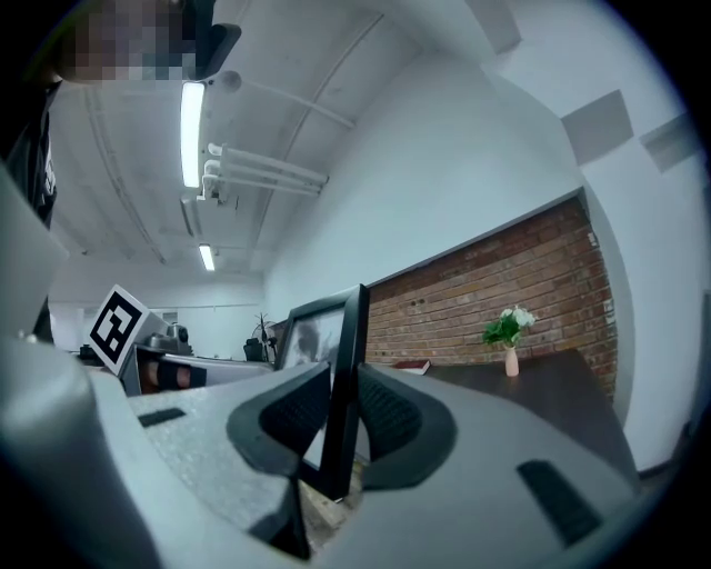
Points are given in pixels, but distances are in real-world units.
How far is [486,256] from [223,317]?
4.877m

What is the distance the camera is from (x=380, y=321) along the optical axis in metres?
1.396

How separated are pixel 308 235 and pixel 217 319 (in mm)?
3361

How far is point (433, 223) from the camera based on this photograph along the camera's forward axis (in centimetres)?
87.2

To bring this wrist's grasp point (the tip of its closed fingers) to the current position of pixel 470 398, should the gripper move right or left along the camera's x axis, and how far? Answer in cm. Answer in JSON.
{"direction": "right", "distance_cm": 6.2}

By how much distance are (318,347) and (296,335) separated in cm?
3.2

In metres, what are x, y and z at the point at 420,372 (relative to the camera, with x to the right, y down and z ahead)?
(0.447, 0.542, 0.904)

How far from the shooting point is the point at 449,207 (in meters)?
0.791

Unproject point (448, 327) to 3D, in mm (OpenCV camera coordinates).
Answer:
(630, 271, 936)

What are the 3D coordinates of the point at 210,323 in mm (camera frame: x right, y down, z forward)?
(-3334, 980, 3382)

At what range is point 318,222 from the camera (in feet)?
6.453

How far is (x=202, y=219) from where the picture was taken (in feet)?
5.932

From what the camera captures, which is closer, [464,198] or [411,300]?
[464,198]

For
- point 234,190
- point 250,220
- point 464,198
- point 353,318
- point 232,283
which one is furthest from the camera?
point 232,283

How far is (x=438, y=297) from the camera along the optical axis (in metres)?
0.997

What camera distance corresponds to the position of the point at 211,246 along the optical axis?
2.544m

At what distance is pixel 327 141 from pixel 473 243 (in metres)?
1.866

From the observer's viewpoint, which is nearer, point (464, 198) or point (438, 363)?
point (464, 198)

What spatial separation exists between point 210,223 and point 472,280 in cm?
301.4

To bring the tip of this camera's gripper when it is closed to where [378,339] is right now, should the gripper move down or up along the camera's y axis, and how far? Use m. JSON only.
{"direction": "down", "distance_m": 0.433}

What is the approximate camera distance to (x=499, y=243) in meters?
0.698

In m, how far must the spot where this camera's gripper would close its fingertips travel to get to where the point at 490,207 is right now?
0.965

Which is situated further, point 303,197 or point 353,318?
point 303,197

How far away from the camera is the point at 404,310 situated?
119.9cm

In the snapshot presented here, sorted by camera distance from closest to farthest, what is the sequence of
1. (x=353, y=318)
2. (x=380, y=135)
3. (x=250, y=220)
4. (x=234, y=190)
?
(x=353, y=318), (x=380, y=135), (x=234, y=190), (x=250, y=220)

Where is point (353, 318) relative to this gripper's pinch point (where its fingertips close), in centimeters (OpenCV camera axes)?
(1.2, -2.7, 1.7)

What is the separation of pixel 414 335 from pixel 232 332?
4.265 meters
